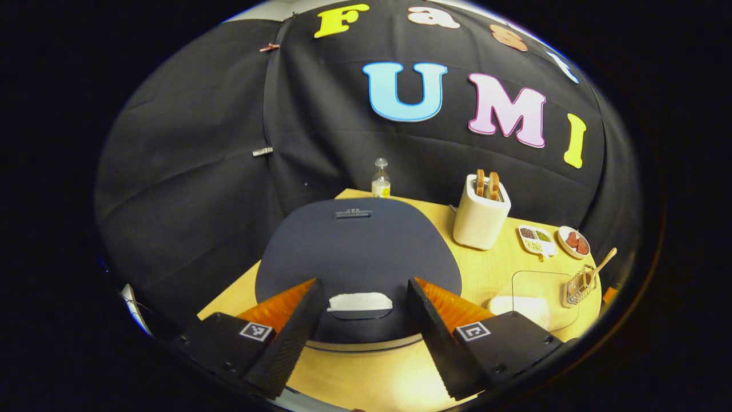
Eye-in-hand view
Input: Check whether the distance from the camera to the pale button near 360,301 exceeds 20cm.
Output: no
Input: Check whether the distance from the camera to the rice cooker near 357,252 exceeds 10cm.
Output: yes
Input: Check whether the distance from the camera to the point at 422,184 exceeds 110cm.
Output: no
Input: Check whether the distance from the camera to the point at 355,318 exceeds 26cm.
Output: no
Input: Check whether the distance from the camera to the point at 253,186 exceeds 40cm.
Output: yes
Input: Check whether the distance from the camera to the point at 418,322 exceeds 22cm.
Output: no
